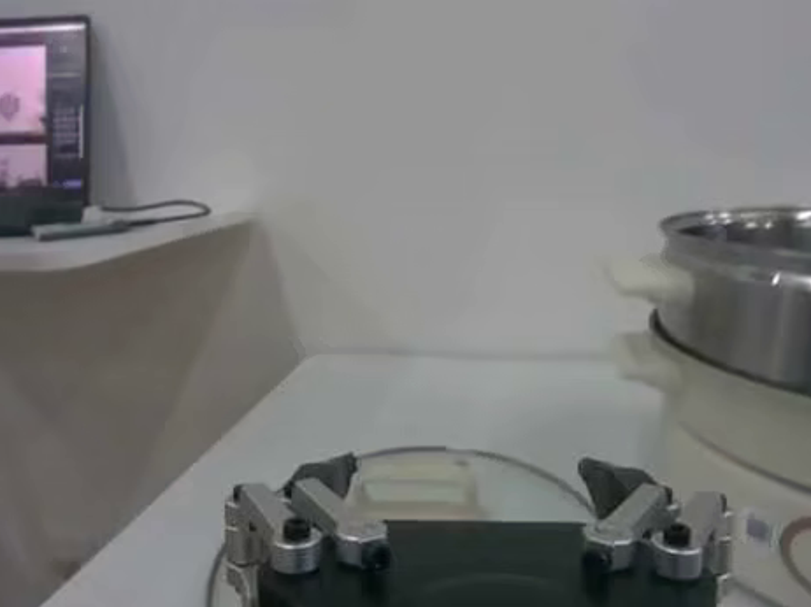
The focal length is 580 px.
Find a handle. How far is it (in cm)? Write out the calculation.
Location: (646, 279)
Edge pixels: (610, 279), (690, 279)
Size in the image = 690 - 610 = 80 px
Physical size ≈ 5.1 cm
Depth = focal length · physical size / size in the image = 580 · 5.1 / 80 = 37.0 cm
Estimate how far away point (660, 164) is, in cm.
69.7
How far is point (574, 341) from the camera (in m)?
0.771
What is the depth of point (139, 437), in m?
0.935
